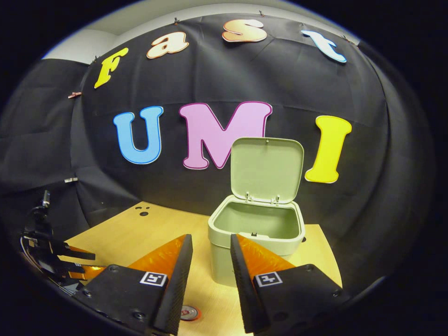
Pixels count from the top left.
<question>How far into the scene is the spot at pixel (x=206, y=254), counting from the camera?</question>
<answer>I'd say 476 millimeters.</answer>
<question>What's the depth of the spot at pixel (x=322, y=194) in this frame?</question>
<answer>The depth is 539 millimeters.</answer>
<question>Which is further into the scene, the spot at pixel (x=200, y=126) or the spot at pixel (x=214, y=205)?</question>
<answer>The spot at pixel (x=214, y=205) lies farther out.</answer>
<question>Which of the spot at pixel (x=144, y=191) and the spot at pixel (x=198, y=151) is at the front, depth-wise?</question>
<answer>Closer: the spot at pixel (x=198, y=151)</answer>
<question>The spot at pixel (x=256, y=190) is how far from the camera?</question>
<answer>414 millimeters.</answer>
